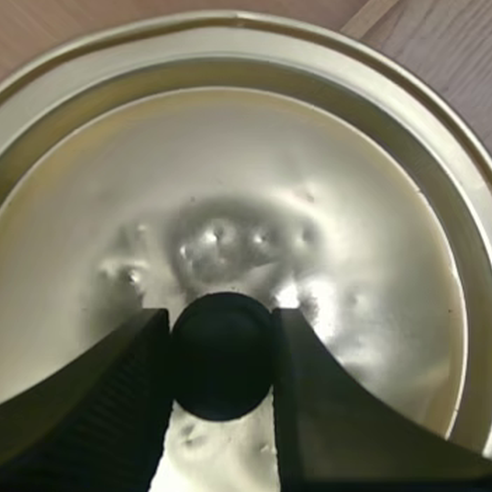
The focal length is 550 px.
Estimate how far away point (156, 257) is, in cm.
14.4
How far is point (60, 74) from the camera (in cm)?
13.8
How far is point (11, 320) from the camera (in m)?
0.140
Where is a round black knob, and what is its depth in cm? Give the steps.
Position in the image: (222, 355)
Endpoints: (223, 292), (223, 421)
Apparent span = 421 - 292 = 129 px
Physical span ~ 2.9 cm
Distance from the camera = focal length * physical span / apparent span = 550 * 2.9 / 129 = 12.4 cm
